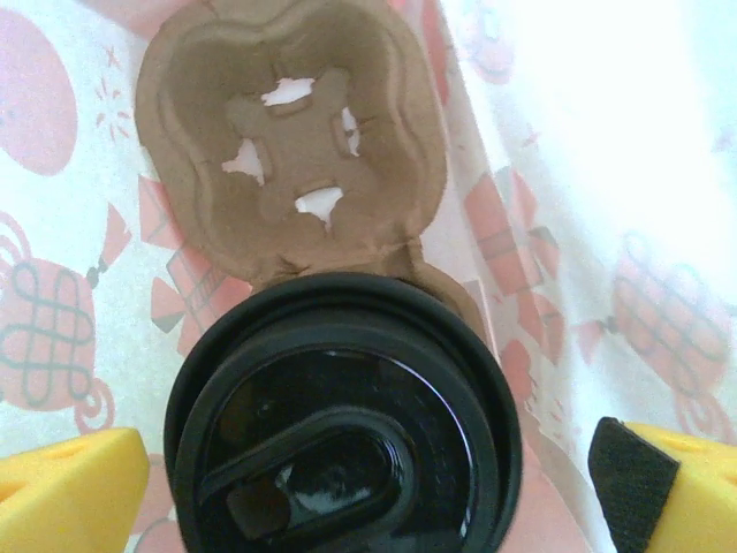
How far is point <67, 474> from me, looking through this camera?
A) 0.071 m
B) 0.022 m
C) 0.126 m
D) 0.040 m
A)
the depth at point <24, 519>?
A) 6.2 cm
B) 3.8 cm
A)
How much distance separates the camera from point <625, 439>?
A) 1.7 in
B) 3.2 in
B)
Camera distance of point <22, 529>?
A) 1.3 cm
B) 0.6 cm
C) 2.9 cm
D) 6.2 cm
D)
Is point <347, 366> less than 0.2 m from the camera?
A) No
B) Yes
B)
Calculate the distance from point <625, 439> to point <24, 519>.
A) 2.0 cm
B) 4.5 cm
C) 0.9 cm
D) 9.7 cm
D)
